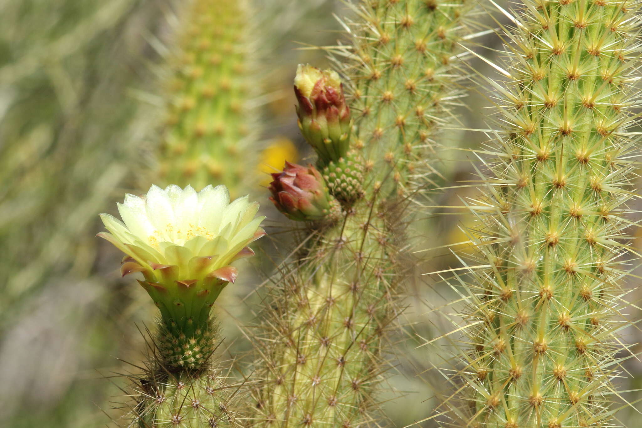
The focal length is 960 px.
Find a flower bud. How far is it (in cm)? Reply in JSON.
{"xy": [322, 112], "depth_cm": 30.0}
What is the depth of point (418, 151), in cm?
33.4
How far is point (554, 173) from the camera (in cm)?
26.1
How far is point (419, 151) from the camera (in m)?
0.334
